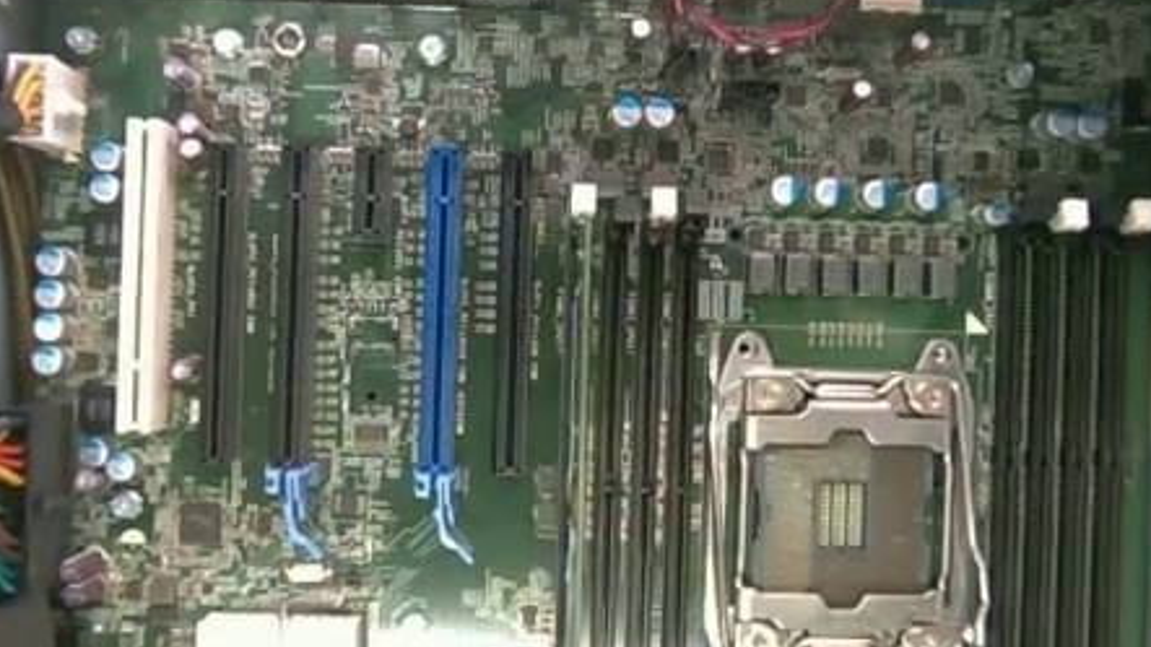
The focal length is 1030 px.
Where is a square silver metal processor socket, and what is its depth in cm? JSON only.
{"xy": [845, 541], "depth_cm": 29.5}
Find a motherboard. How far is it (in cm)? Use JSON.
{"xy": [591, 336], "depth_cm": 29.6}
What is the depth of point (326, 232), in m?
0.29
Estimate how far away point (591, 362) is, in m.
0.30
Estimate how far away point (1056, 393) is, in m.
0.30
